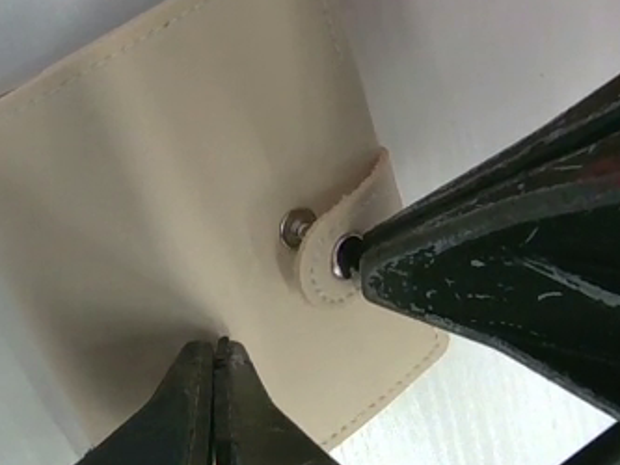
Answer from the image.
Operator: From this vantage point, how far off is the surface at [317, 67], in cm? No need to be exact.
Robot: About 15 cm.
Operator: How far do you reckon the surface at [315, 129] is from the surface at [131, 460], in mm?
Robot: About 84 mm.
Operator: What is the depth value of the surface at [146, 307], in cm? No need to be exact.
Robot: About 14 cm.
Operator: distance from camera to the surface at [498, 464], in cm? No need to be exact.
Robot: About 22 cm.
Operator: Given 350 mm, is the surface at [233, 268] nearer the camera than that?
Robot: Yes.
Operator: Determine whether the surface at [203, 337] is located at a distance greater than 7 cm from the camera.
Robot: Yes.
